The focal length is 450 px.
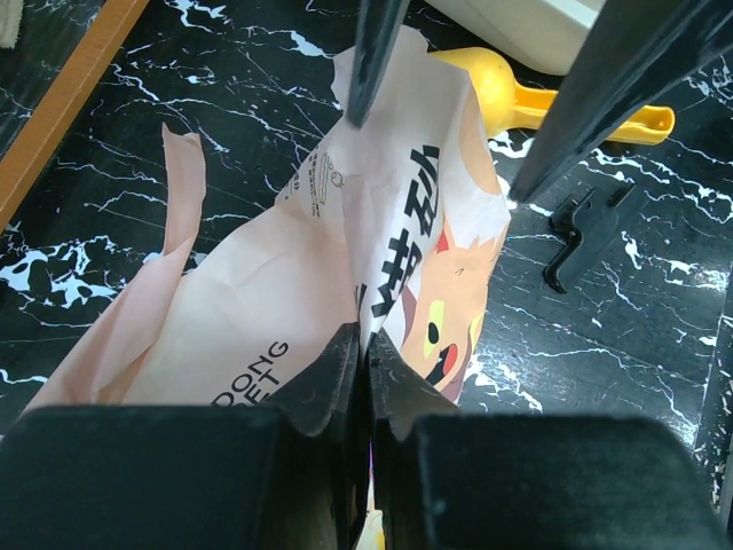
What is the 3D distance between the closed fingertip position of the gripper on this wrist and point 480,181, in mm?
95

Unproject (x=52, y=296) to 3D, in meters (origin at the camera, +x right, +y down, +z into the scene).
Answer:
(-0.202, 0.011, 0.282)

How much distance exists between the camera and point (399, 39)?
14.7 centimetres

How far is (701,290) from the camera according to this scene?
1.076 ft

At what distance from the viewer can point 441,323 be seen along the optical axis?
0.630 ft

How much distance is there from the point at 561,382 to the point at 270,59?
0.310m

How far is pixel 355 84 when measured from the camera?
0.379 ft

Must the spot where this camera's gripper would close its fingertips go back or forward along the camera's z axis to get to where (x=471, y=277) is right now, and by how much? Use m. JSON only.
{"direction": "forward", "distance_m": 0.064}

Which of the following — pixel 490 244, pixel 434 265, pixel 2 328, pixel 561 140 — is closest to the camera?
pixel 561 140

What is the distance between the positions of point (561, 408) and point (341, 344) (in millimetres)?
239

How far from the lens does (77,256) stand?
11.33 inches

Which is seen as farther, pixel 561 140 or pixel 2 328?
pixel 2 328

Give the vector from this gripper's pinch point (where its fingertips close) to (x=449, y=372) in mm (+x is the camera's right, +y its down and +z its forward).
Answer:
(41, 25, 64)

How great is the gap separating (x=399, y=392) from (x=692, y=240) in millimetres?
346

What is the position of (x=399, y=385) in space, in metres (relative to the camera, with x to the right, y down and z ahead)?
(0.007, 0.022, 0.094)

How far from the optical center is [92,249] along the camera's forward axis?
0.289 m

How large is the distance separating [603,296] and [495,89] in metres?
0.164

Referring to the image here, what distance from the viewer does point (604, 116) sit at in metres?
0.103

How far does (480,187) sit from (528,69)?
0.200 metres

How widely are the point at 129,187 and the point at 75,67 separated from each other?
82mm

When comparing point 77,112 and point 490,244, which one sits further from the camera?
point 77,112

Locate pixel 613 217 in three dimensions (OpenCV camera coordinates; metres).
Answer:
(0.176, -0.045, 0.319)

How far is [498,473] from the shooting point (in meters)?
0.035

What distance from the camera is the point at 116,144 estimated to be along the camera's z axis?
30.3 cm

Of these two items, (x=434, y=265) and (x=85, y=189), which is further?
(x=85, y=189)

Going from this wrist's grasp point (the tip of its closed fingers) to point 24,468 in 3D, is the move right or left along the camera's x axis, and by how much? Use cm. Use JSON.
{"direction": "left", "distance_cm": 2.2}

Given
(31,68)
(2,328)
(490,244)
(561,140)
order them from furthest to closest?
(31,68) > (2,328) > (490,244) > (561,140)
